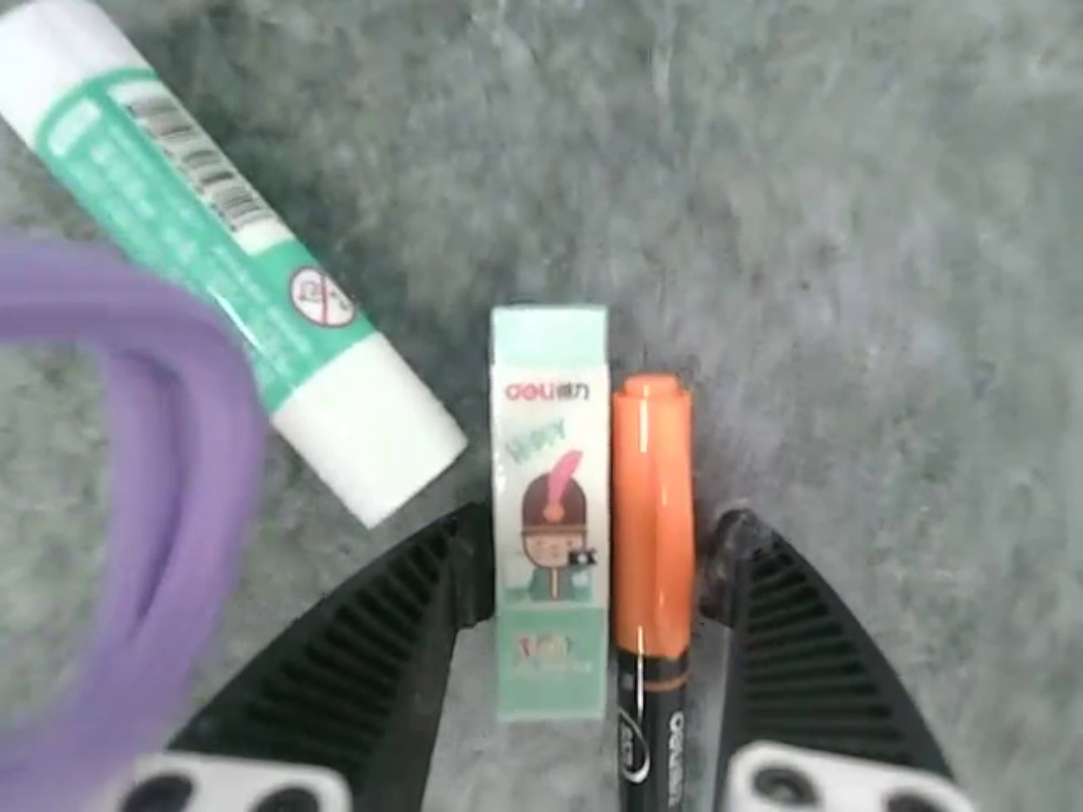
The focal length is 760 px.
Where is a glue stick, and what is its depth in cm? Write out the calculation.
Position in the image: (222, 252)
Endpoints: (176, 283), (268, 203)
Size in the image = √((268 − 176)² + (283 − 203)²) = 122 px
Actual size ≈ 1.6 cm
Distance from the camera = focal length × actual size / size in the image = 760 × 1.6 / 122 = 10.0 cm
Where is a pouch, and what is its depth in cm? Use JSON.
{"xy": [154, 508], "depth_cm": 12.4}
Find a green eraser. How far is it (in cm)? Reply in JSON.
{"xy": [552, 535], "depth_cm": 11.4}
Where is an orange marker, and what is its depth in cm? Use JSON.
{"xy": [654, 542], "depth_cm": 11.2}
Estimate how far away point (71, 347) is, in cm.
12.5
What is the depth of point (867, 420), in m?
0.121
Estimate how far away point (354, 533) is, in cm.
12.6
